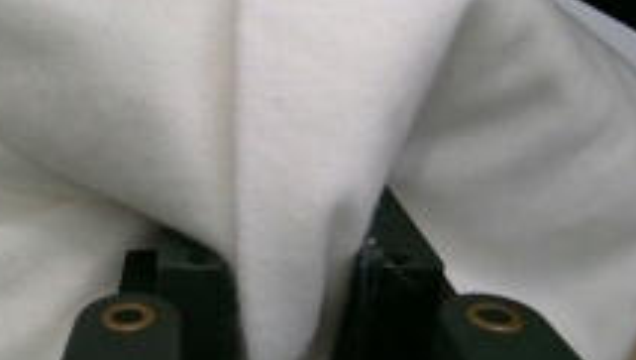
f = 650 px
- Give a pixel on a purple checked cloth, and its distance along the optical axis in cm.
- I can't find the purple checked cloth in this picture.
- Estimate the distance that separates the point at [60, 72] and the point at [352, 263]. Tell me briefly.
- Around 4.6 cm.
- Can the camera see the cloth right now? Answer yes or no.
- yes
